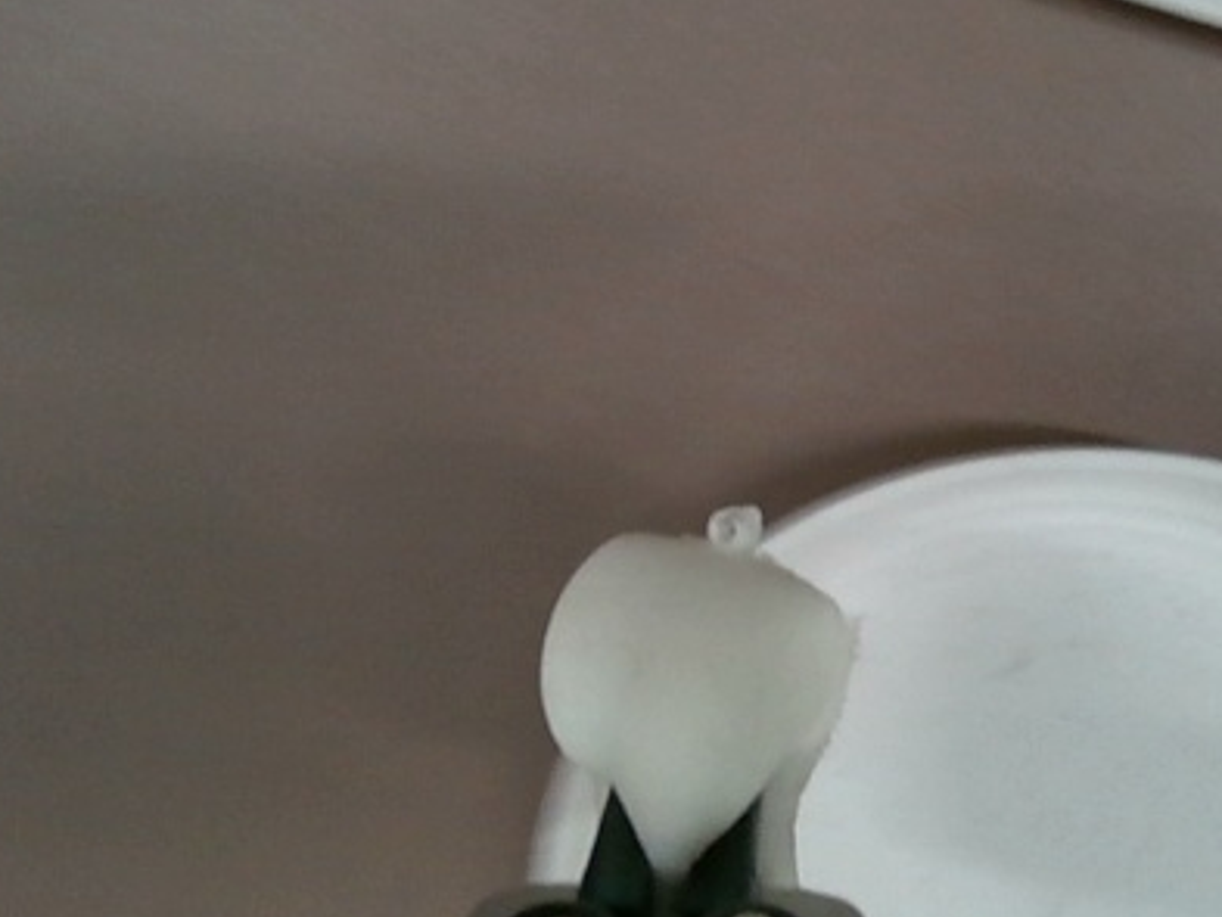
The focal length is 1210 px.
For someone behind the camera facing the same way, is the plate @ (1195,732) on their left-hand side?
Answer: no
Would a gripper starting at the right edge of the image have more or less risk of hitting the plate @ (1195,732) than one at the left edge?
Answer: more
